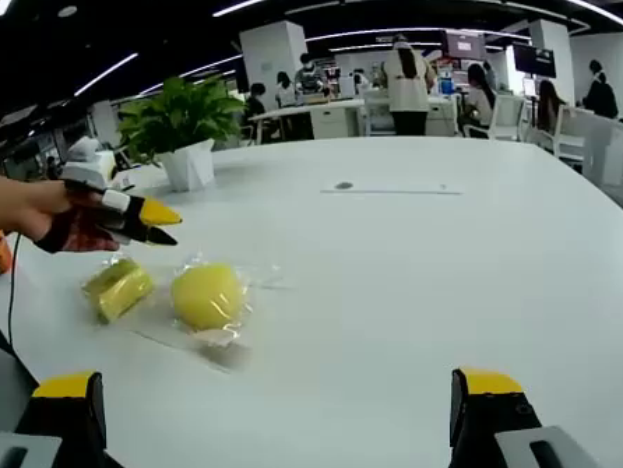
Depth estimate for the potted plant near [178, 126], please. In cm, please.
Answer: Around 67.0 cm.
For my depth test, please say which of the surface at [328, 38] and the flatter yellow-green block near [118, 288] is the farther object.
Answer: The surface at [328, 38].
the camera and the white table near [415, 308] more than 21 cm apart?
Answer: Yes.
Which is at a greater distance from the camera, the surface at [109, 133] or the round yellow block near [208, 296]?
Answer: The surface at [109, 133].
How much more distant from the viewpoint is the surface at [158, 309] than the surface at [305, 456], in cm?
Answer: Around 16.5 cm.
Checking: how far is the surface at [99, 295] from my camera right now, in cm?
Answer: Around 30.6 cm.
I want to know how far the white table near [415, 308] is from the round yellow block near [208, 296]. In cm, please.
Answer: Around 21.3 cm.
